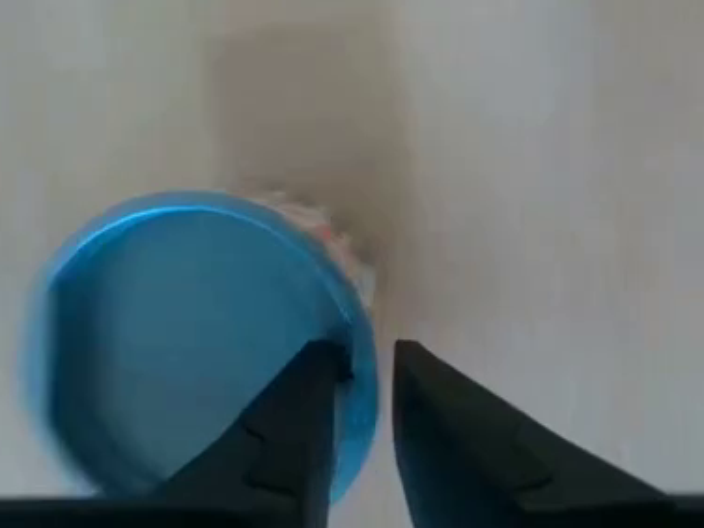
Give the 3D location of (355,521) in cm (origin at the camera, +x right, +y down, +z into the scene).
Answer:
(0.1, 7.0, 16.3)

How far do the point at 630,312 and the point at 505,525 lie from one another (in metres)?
0.10

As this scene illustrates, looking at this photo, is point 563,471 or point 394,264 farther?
point 394,264

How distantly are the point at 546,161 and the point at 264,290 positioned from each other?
0.08 meters

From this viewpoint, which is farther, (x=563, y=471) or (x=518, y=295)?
(x=518, y=295)

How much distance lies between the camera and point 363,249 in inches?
6.00

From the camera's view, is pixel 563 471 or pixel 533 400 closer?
pixel 563 471

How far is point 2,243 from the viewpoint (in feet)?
0.52

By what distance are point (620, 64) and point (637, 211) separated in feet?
0.11

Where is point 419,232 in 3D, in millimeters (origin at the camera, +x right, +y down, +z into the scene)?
(16, -8, 151)

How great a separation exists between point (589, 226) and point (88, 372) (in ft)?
0.38

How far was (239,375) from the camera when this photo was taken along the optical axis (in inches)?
4.36

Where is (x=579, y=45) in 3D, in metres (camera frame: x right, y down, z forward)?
(0.052, -0.050, 0.142)

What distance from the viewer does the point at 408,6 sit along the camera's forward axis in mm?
143

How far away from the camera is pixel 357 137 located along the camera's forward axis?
14.9cm

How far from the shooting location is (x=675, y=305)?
0.489 ft

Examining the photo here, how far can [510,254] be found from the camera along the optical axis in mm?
150

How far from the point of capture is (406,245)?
0.15 metres

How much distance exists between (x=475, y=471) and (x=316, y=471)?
0.068ft

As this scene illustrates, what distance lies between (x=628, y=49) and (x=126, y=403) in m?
0.13

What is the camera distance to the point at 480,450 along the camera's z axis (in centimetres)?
7.2
